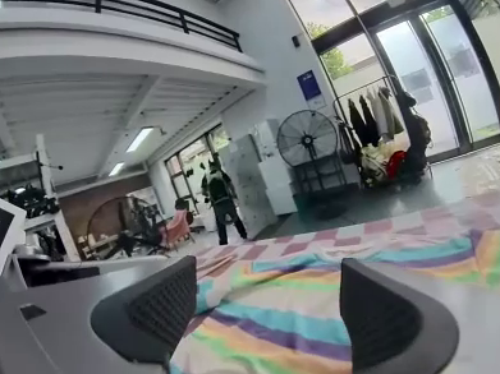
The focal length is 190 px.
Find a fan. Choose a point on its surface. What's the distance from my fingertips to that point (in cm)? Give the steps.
Where the fingertips would meet: at (253, 255), depth ≈ 10.7 cm
Fan: at (306, 135), depth ≈ 242.0 cm
Ahead = object depth - fingertip depth = 242.0 - 10.7 = 231.3 cm
Right of the fingertips ≈ 53.0 cm
Down from the fingertips ≈ -43.5 cm
Total distance = sqrt(ahead^2 + right^2 + down^2) = sqrt(231.3^2 + 53.0^2 + (-43.5)^2) = 241.2 cm
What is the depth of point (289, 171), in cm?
309.2
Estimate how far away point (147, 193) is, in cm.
545.7
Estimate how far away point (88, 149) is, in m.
3.179
